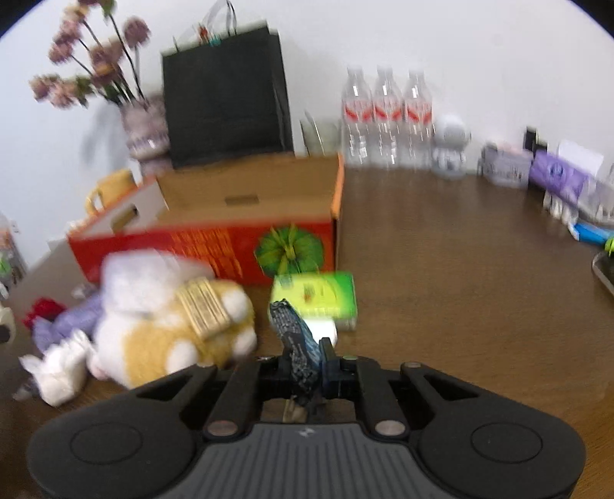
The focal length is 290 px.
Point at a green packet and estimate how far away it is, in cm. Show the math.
Pixel: (316, 295)
Opposite edges: (271, 300), (355, 300)
Size in the image = 355 - 271 = 84 px
Real size ≈ 6.6 cm
Depth = focal length · real size / size in the image = 290 · 6.6 / 84 = 22.8 cm
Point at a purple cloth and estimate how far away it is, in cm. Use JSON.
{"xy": [84, 316], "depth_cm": 20.2}
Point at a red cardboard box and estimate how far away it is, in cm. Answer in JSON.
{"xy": [246, 222], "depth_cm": 22.5}
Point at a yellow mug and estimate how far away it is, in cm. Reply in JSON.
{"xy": [114, 186], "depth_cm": 50.6}
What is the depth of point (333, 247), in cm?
23.6
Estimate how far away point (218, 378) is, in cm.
8.6
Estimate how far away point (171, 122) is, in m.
0.500
